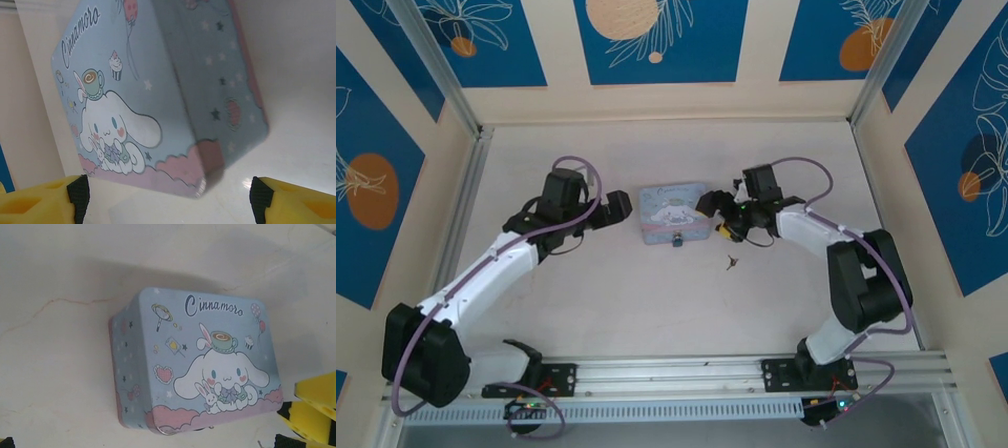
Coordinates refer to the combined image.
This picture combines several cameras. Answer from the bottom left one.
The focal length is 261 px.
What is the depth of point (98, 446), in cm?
25.5
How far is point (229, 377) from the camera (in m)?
0.256
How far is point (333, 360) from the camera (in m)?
0.512
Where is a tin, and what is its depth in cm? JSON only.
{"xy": [191, 362], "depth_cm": 23.7}
